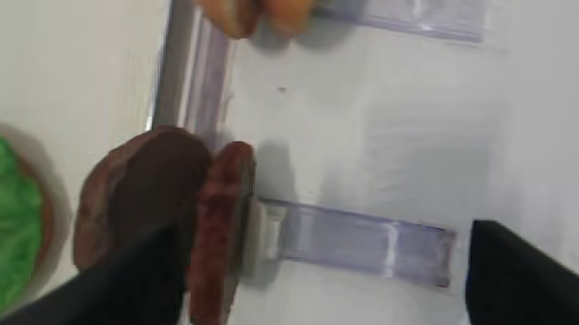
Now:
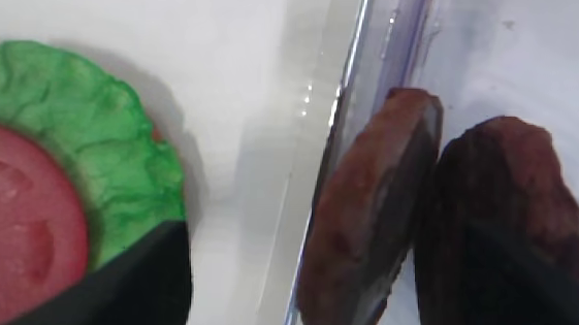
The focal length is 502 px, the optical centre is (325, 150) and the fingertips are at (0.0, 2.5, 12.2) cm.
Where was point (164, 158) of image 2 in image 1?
[27, 188]
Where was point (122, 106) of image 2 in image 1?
[0, 155]
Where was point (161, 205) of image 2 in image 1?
[25, 221]
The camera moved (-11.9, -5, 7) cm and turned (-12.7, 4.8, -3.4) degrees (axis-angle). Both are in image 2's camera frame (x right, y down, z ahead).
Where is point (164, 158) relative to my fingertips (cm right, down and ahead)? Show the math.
In image 1: (27, 188)
Lens distortion: small
Without the rotation = (27, 188) rotated by (12.7, -4.8, 3.4) degrees = (-36, 55)
Disparity in x = -36 − 164 = -200 px
Pixels from centre = -36 − 325 = -361 px
Depth = (focal length × move right − pixels from centre × move ahead) ÷ disparity = (502 × (-11.9) − (-361) × 7) ÷ (-200) = (-5973.8 − (-2527)) ÷ (-200) = -3446.8 ÷ (-200) = 17.2 cm
Right of the camera = (x − centre x) × depth ÷ focal length = (164 − 325) × 17.2 ÷ 502 = -5.5 cm
Down from the camera = (y − centre y) × depth ÷ focal length = (158 − 150) × 17.2 ÷ 502 = 0.3 cm
Offset = (right, down, depth) − fingertips = (-5.5, 0.3, 17.2) − (0.0, 2.5, 12.2) = (-5.5, -2.2, 5.0) cm
Between the fingers? no
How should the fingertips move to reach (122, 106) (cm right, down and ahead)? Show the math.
In image 1: (0, 155)
Lens distortion: small
Without the rotation = (0, 155) rotated by (12.7, -4.8, 3.4) degrees = (-70, 16)
Disparity in x = -70 − 122 = -192 px
Pixels from centre = -70 − 325 = -395 px
Depth = (focal length × move right − pixels from centre × move ahead) ÷ disparity = (502 × (-11.9) − (-395) × 7) ÷ (-192) = (-5973.8 − (-2765)) ÷ (-192) = -3208.8 ÷ (-192) = 16.7 cm
Right of the camera = (x − centre x) × depth ÷ focal length = (122 − 325) × 16.7 ÷ 502 = -6.8 cm
Down from the camera = (y − centre y) × depth ÷ focal length = (106 − 150) × 16.7 ÷ 502 = -1.5 cm
Offset = (right, down, depth) − fingertips = (-6.8, -1.5, 16.7) − (0.0, 2.5, 12.2) = (-6.8, -4.0, 4.5) cm
Between the fingers? no
